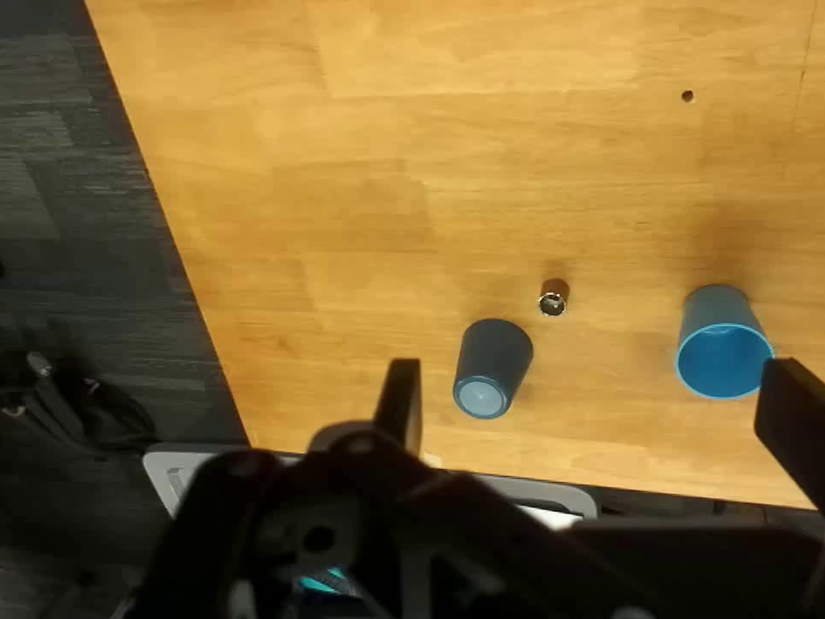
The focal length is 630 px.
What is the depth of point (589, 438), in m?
0.71
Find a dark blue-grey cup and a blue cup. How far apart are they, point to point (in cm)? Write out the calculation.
Dark blue-grey cup: pixel (492, 366), depth ≈ 58.7 cm
Blue cup: pixel (724, 366), depth ≈ 53.8 cm
Difference across the image ≈ 19.7 cm
Depth difference = 58.7 - 53.8 = 4.9 cm
Straight-line distance = √(difference across the image² + depth difference²) = √(19.7² + 4.9²) = 20.3 cm
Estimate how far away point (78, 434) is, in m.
2.13
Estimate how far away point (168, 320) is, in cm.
183.2
